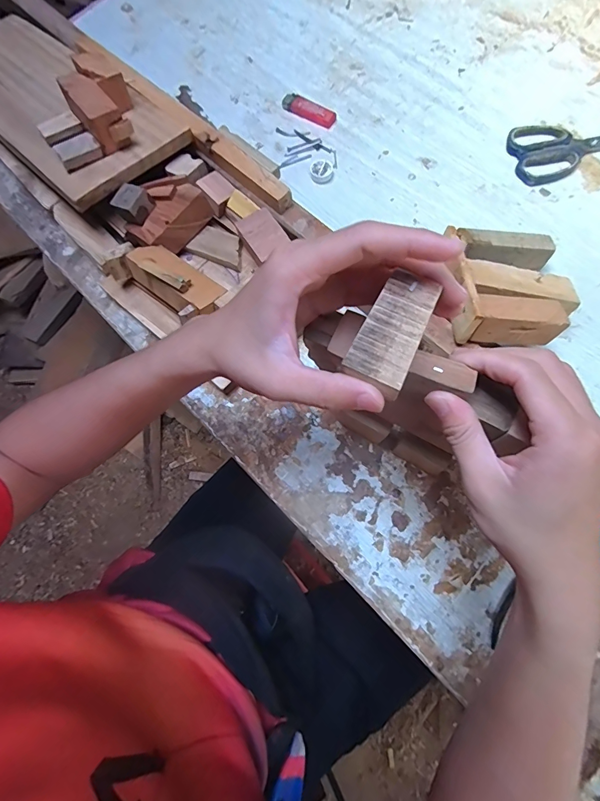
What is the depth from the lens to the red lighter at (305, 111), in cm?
56.7
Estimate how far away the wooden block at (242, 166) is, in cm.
46.7
